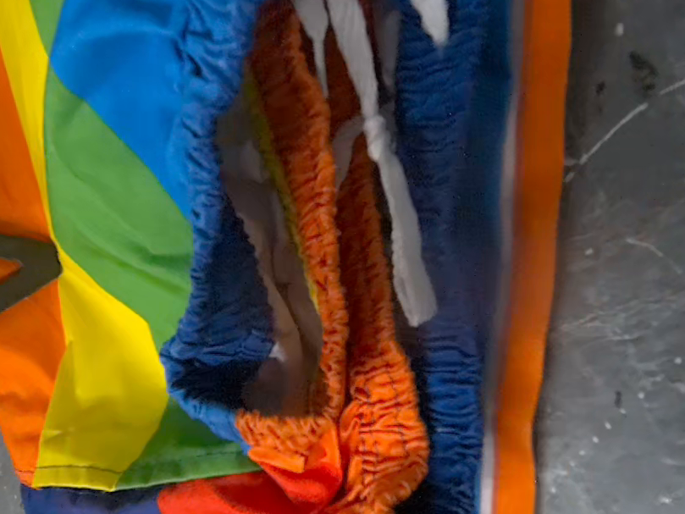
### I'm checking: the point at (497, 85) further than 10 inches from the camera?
No.

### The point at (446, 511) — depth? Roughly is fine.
Approximately 5 inches.

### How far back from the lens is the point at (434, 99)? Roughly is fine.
Approximately 5 inches.

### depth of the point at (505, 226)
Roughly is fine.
Approximately 5 inches.

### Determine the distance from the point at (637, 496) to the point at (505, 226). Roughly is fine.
Approximately 3 inches.

